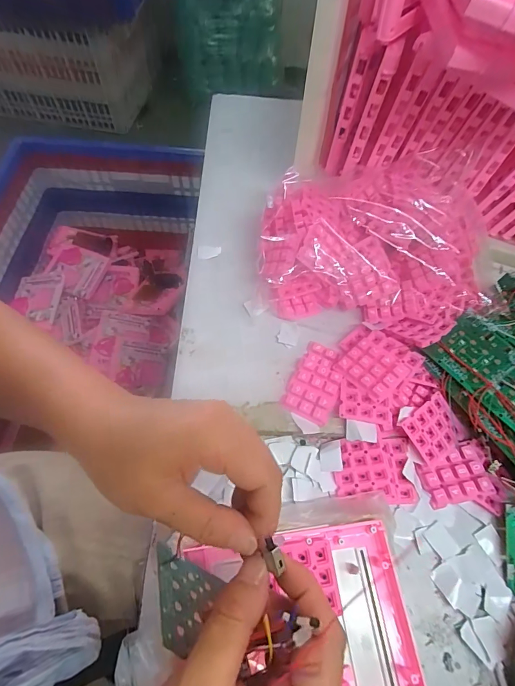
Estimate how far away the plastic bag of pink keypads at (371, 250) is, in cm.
42.4
